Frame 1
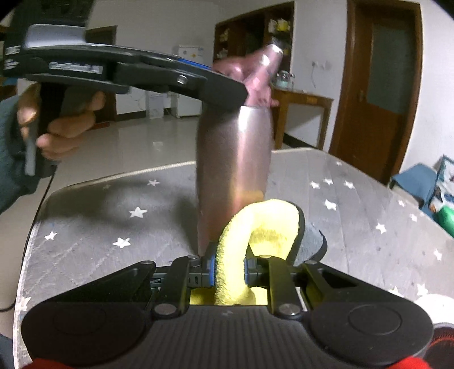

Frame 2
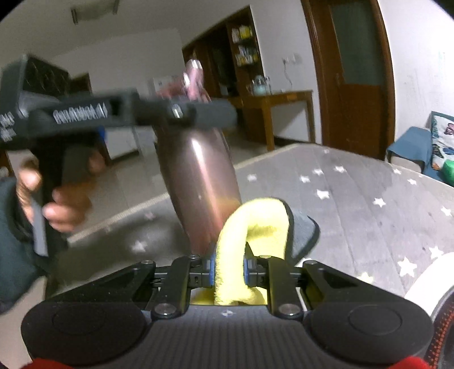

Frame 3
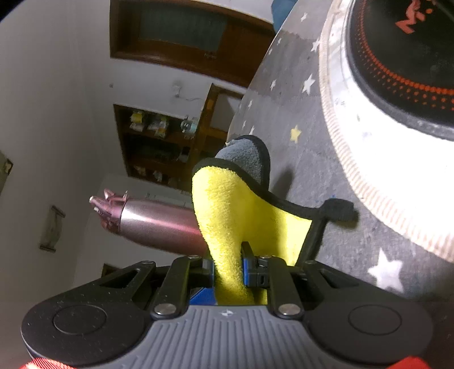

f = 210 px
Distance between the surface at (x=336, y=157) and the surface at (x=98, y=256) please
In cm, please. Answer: 560
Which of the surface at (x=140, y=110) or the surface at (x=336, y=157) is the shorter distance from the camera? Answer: surface at (x=336, y=157)
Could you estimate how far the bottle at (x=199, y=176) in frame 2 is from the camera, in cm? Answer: 14
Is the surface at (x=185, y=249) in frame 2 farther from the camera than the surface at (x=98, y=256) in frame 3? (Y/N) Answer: N
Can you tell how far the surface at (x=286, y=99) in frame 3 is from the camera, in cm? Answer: 35
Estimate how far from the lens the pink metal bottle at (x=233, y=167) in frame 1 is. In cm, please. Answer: 15
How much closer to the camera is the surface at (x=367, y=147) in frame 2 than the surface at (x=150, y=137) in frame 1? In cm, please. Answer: 90
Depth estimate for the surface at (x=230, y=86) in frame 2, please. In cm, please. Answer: 385
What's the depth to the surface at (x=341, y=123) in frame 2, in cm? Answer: 240
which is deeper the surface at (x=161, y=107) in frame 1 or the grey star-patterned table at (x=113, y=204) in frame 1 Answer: surface at (x=161, y=107) in frame 1
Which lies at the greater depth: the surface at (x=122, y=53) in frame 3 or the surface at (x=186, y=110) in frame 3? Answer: surface at (x=186, y=110) in frame 3
